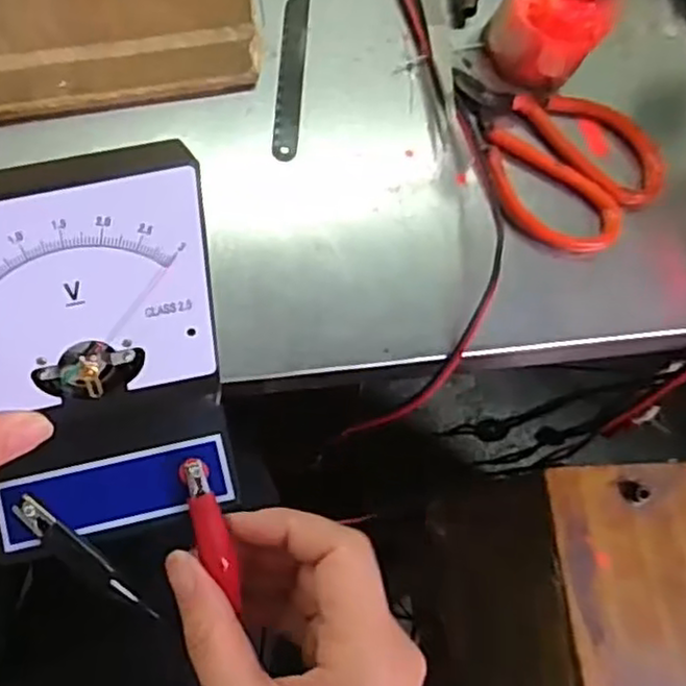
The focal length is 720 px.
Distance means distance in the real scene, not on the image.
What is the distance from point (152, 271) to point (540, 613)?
33.7cm

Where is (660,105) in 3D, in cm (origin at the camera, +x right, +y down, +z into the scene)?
(17.3, -13.7, 48.5)

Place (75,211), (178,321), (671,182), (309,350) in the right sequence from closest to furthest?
(75,211) < (178,321) < (309,350) < (671,182)

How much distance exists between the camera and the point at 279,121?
13.52 inches

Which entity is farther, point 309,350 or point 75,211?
point 309,350

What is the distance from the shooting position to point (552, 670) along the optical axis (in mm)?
450

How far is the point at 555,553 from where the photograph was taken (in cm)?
44.7

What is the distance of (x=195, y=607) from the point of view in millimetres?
250

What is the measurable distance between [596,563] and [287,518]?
0.824ft

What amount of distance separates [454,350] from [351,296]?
0.159 ft

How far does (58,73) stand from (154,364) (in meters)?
0.158

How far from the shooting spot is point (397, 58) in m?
0.374

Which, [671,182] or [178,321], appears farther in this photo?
[671,182]

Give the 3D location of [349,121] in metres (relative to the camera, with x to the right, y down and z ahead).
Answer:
(-0.002, -0.105, 0.357)

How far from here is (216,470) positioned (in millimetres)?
271

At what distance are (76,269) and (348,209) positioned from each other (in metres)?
0.148

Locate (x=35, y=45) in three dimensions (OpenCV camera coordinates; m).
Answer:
(-0.143, -0.138, 0.311)

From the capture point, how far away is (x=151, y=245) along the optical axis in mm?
231

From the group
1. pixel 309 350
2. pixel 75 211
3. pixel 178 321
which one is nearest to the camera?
pixel 75 211

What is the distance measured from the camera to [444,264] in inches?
13.39

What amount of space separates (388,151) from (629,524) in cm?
26.1

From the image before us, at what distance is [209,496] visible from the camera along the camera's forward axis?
0.855 ft
